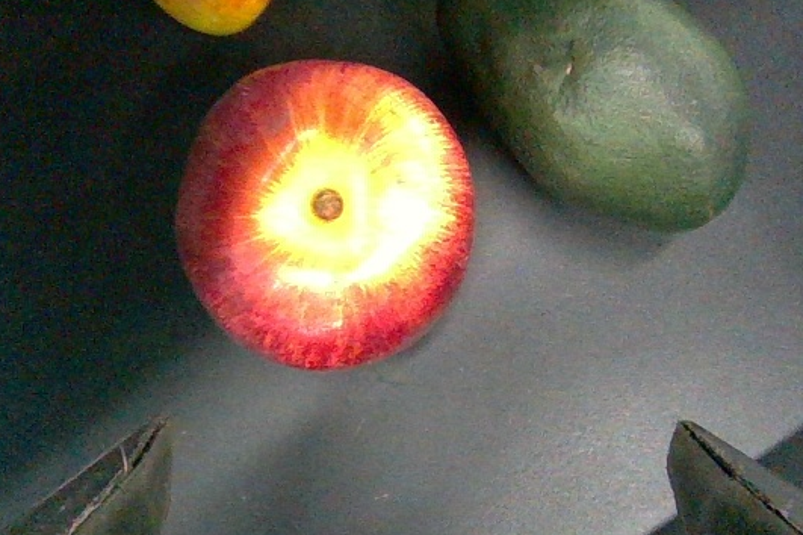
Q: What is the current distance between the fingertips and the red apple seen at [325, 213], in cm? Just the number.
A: 6
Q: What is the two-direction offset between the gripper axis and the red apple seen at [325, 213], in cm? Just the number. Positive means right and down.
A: [-2, -2]
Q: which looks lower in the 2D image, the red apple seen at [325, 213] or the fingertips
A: the fingertips
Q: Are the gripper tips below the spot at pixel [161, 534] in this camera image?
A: no
